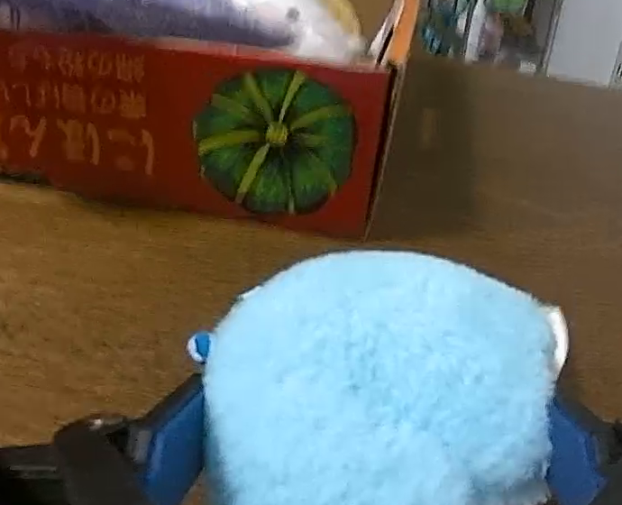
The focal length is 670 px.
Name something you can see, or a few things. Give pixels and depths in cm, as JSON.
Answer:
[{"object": "red box", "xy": [84, 139], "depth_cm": 24.6}]

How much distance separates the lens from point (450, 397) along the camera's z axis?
0.387ft

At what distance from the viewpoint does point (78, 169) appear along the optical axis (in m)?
0.255

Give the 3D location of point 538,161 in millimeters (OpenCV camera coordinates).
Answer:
(116, -46, 329)

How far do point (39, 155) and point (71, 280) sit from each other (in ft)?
0.215

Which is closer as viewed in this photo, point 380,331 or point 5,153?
point 380,331

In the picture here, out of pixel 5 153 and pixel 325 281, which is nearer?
pixel 325 281

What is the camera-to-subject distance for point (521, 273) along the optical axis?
0.247 meters

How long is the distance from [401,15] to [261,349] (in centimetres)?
20.4

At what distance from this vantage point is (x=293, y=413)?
116 millimetres

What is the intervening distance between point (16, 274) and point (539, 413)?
0.179 meters

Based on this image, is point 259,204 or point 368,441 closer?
point 368,441

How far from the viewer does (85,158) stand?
0.252 m

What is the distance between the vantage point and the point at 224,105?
0.748 ft

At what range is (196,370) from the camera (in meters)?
0.194

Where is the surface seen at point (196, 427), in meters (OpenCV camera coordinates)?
(-0.021, 0.032, 0.121)

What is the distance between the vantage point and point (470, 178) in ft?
1.006

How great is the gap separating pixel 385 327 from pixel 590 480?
48mm
